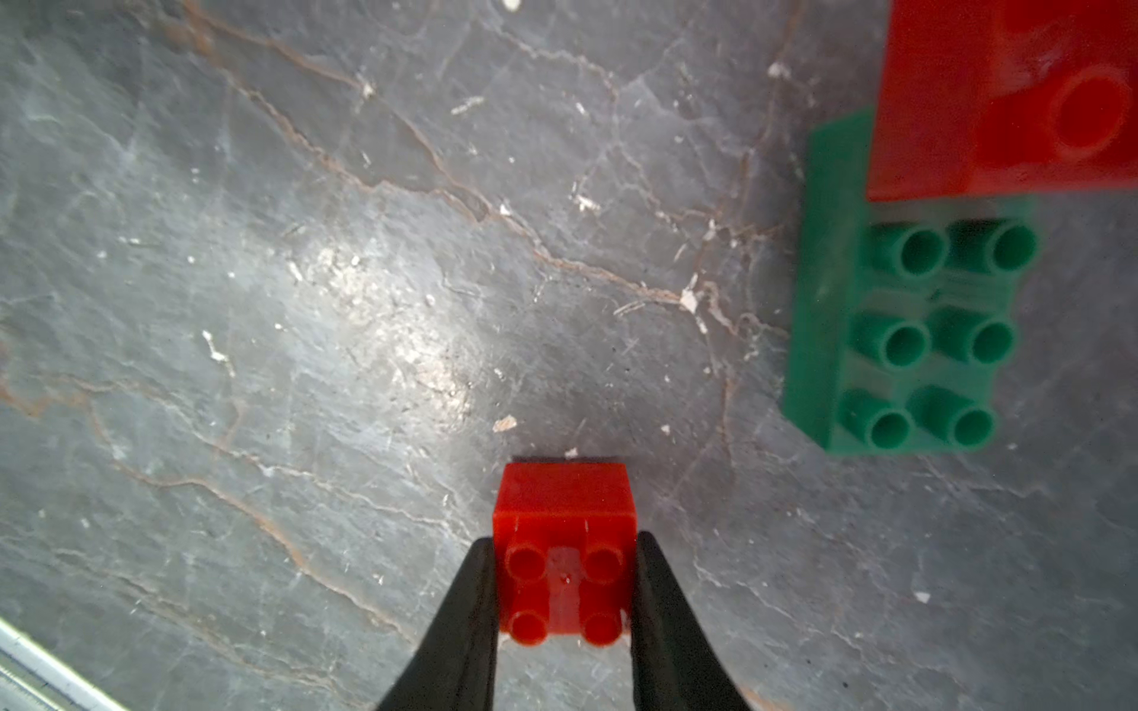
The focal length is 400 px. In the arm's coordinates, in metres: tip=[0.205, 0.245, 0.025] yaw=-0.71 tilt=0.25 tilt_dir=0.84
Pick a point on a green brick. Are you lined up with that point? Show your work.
Green brick: at (863, 344)
Where the gripper would land: (562, 573)
Error right in the image: about 0.059 m
Error up in the image: about 0.054 m
Image right, in the arm's axes = (cos(yaw), sin(yaw)) = (cos(-0.71), sin(-0.71)) = (0.758, -0.652)
Image up, in the arm's axes = (-sin(yaw), cos(yaw)) = (0.652, 0.758)
Move = error right * image right + error up * image up = 0.059 * (0.758, -0.652) + 0.054 * (0.652, 0.758) = (0.080, 0.002) m
Target = tip + move = (0.205, 0.245) + (0.080, 0.002) = (0.285, 0.247) m
Distance to move = sqrt(0.080^2 + 0.002^2) = 0.080 m
Lined up (within 0.02 m)? 0.080 >= 0.02, so no
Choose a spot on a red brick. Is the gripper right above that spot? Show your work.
Red brick: at (563, 498)
Where the gripper would land: (562, 573)
Error right in the image: about 0.000 m
Error up in the image: about 0.018 m
Image right, in the arm's axes = (cos(yaw), sin(yaw)) = (cos(-0.71), sin(-0.71)) = (0.758, -0.652)
Image up, in the arm's axes = (-sin(yaw), cos(yaw)) = (0.652, 0.758)
Move = error right * image right + error up * image up = 0.000 * (0.758, -0.652) + 0.018 * (0.652, 0.758) = (0.012, 0.014) m
Target = tip + move = (0.205, 0.245) + (0.012, 0.014) = (0.217, 0.259) m
Distance to move = sqrt(0.012^2 + 0.014^2) = 0.018 m
Lined up (within 0.02 m)? 0.018 < 0.02, so yes
